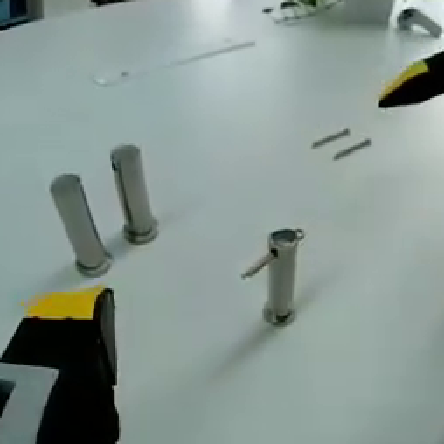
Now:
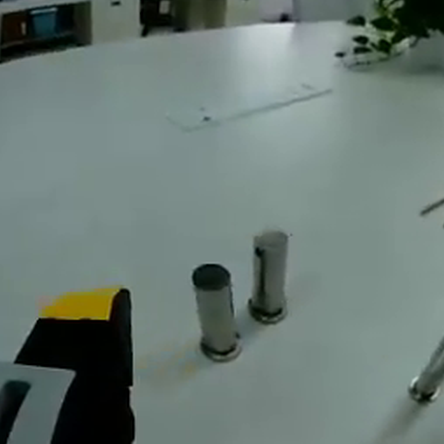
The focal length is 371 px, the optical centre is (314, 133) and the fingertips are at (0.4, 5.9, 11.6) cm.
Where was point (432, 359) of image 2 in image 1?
[268, 270]
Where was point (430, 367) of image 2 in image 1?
[272, 284]
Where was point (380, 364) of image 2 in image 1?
[239, 286]
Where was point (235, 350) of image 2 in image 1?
[102, 266]
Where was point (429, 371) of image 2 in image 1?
[273, 289]
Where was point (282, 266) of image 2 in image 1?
[141, 182]
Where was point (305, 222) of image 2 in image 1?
[202, 158]
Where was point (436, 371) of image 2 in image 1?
[279, 288]
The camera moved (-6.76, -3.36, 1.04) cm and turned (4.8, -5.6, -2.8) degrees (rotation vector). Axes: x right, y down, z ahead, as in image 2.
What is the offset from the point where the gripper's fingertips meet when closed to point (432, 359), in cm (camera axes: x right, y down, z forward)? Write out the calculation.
In image 1: (268, 270)
Lens distortion: too large to triangulate
Estimated depth: about 15.4 cm
Right of the camera: about 5.9 cm
Down from the camera: about 11.3 cm
Offset = (right, down, depth) - fingertips = (5.9, 11.3, 15.4) - (0.4, 5.9, 11.6) = (5.5, 5.4, 3.8) cm
Between the fingers? no
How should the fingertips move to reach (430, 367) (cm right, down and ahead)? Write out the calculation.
In image 1: (272, 284)
Lens distortion: too large to triangulate
Estimated depth: about 15.5 cm
Right of the camera: about 5.9 cm
Down from the camera: about 12.0 cm
Offset = (right, down, depth) - fingertips = (5.9, 12.0, 15.5) - (0.4, 5.9, 11.6) = (5.5, 6.1, 3.9) cm
Between the fingers? no
